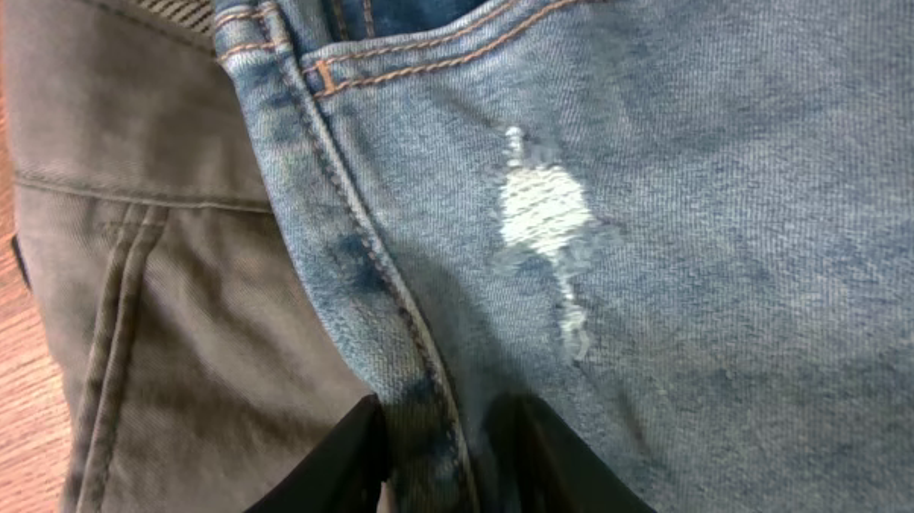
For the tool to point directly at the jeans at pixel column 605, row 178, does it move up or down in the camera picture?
up
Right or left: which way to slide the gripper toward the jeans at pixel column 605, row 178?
right
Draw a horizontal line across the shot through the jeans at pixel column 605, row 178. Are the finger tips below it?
yes
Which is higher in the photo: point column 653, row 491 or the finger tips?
the finger tips
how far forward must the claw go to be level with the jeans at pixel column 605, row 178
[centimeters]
1.4 cm
